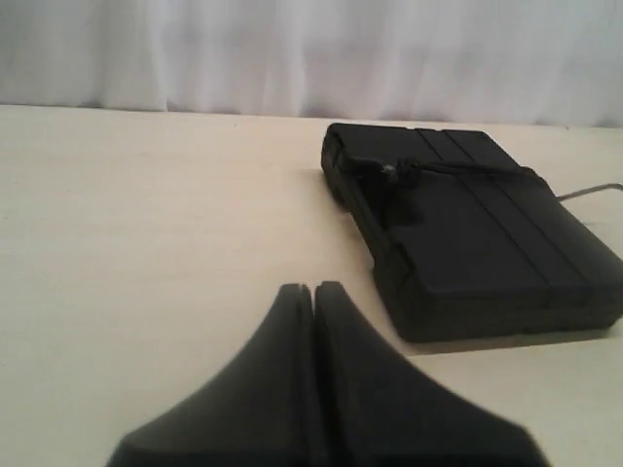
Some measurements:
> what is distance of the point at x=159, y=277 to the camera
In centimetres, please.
Looks like 39.1 cm.
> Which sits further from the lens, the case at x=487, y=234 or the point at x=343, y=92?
I'd go with the point at x=343, y=92.
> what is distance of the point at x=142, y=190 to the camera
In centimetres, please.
About 49.0 cm from the camera.
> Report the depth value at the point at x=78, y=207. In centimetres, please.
Approximately 44.8 cm.
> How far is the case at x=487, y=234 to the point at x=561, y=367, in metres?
~0.117 m
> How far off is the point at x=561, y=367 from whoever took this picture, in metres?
The camera is 0.381 m from the point at x=561, y=367.
